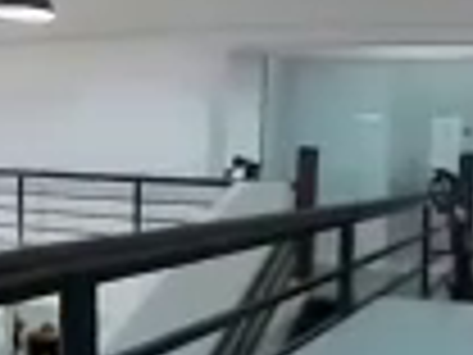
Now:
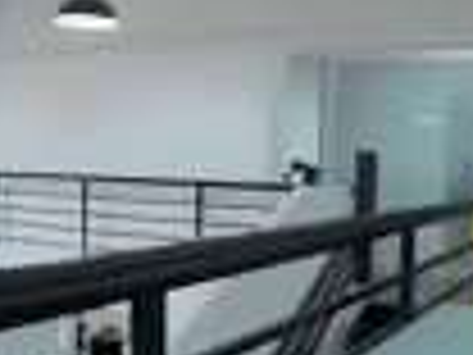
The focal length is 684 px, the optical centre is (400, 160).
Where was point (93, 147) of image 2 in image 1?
[29, 142]
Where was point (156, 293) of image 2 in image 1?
[88, 286]
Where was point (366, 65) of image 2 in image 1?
[306, 61]
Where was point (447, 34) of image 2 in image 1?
[389, 30]
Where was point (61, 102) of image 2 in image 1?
out of view
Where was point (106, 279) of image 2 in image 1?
[37, 272]
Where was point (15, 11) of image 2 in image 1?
out of view
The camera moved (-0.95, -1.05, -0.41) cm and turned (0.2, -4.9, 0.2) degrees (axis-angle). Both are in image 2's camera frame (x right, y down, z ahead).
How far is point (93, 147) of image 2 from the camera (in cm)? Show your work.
Match in image 1: (29, 142)
Lens distortion: too large to triangulate
Depth: about 646.4 cm
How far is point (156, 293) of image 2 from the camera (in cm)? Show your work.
Match in image 1: (88, 286)
Lens distortion: too large to triangulate
Depth: about 113.1 cm
